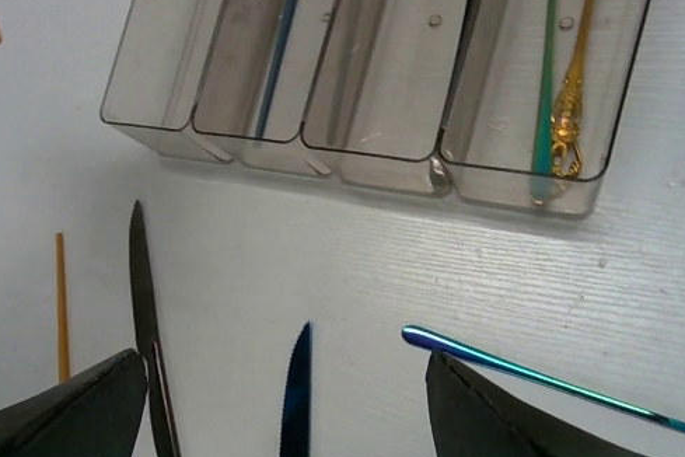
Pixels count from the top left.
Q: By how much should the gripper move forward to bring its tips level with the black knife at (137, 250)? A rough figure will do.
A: 21 centimetres
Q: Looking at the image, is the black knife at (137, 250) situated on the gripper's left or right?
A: left
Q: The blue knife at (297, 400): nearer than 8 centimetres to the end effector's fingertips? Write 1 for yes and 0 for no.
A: 0
